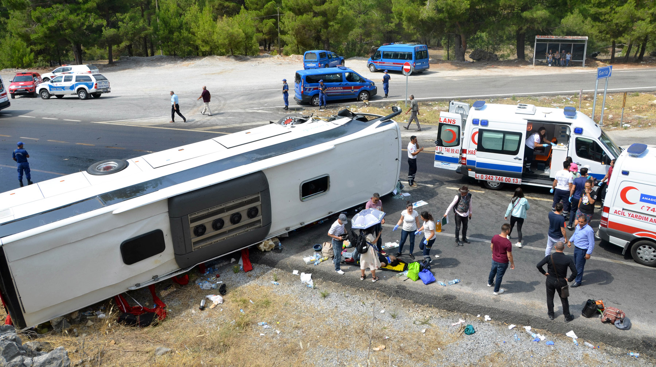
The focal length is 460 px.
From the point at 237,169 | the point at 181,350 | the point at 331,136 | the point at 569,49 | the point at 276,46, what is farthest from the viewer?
the point at 276,46

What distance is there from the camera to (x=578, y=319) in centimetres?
834

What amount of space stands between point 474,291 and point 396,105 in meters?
17.8

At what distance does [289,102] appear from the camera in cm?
2778

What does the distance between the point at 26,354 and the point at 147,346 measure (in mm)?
1840

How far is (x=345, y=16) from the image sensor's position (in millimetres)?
45719

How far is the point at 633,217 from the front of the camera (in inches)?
387

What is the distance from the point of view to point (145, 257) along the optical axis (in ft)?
29.4

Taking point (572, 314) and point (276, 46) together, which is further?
point (276, 46)

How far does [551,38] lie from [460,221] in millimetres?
33307

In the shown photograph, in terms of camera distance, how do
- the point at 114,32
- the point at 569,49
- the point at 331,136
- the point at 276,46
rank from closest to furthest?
the point at 331,136
the point at 569,49
the point at 114,32
the point at 276,46

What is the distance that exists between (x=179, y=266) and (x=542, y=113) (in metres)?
10.7

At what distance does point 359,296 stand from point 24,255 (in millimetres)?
6098

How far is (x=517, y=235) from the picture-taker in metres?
11.4

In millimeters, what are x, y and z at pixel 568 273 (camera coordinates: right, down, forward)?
(5134, 1915, 9797)

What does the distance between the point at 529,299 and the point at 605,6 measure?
38225 mm

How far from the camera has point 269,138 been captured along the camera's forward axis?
11555 millimetres

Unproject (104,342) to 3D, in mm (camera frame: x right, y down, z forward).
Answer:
(-3927, 2797, 8055)

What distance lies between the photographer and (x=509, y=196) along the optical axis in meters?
13.7

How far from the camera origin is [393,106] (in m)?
14.6

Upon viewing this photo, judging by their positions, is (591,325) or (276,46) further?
(276,46)

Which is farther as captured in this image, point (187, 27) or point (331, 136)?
point (187, 27)

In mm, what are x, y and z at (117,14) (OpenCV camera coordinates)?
(-21849, -17525, 47531)
